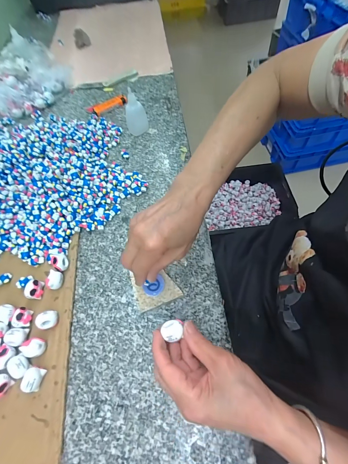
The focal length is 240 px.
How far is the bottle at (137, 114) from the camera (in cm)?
49.4
